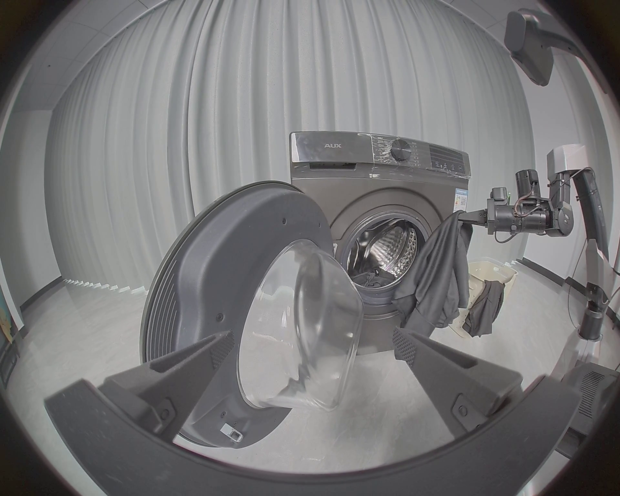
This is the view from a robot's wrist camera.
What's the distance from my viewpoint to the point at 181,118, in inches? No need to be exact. about 27 inches
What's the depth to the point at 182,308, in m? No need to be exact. about 0.11 meters
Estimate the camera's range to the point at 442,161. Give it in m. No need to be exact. about 0.39 meters
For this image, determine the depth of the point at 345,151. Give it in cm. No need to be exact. about 39 centimeters
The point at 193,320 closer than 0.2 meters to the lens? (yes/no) yes
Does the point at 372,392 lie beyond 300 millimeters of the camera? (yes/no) yes
